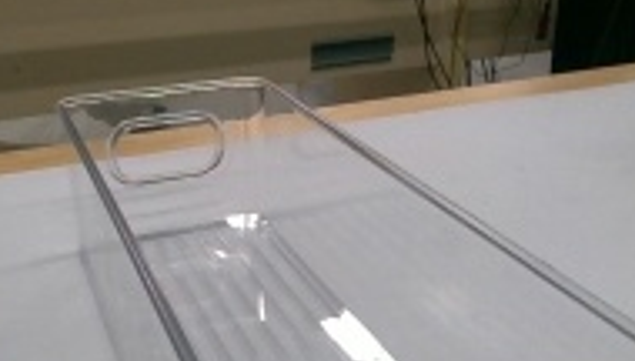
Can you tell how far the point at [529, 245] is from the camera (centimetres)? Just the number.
36.0
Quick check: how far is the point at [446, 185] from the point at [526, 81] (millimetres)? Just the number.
314
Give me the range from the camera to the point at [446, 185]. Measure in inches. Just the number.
16.6
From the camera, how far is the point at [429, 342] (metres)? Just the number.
0.247
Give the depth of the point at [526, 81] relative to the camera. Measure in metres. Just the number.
0.697
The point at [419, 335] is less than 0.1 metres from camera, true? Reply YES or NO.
NO
